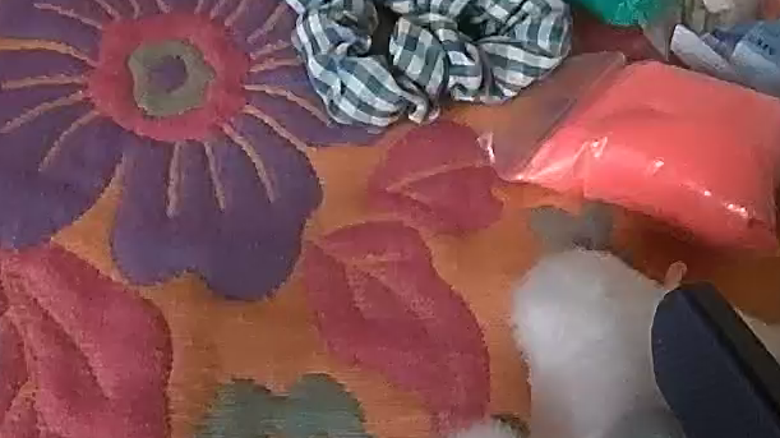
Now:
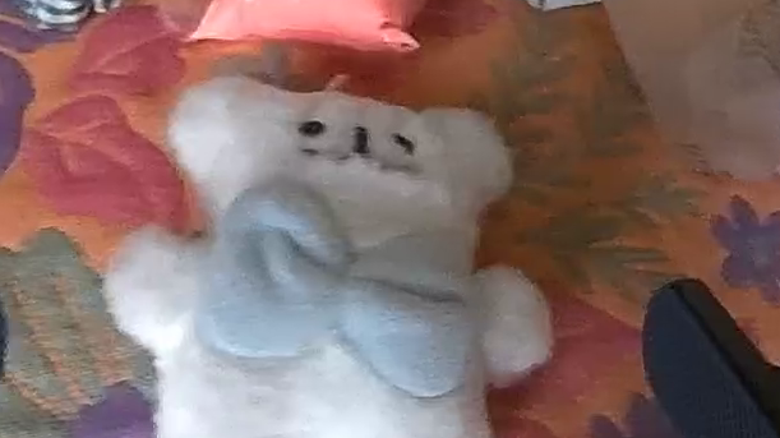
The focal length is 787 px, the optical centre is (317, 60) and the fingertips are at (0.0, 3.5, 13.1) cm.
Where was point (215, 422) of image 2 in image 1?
out of view
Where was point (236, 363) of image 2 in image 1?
out of view
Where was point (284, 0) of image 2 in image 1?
[635, 163]
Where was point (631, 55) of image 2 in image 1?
out of view
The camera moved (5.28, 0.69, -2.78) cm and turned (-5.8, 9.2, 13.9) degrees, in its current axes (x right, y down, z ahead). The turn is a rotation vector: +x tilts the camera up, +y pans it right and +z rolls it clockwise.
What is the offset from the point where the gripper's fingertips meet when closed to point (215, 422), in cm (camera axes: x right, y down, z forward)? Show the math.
Same point in image 1: out of view, so can't triangulate
Depth by eye ~ 12.2 cm
Right of the camera ~ -1.7 cm
Down from the camera ~ 6.1 cm
Offset = (right, down, depth) - fingertips = (-1.7, 6.1, 12.2) - (0.0, 3.5, 13.1) = (-1.7, 2.6, -0.9) cm
Between the fingers? no
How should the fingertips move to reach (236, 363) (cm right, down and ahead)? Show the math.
Same point in image 1: out of view, so can't triangulate
Depth by eye ~ 12.5 cm
Right of the camera ~ -1.3 cm
Down from the camera ~ 5.1 cm
Offset = (right, down, depth) - fingertips = (-1.3, 5.1, 12.5) - (0.0, 3.5, 13.1) = (-1.3, 1.6, -0.6) cm
Between the fingers? maybe
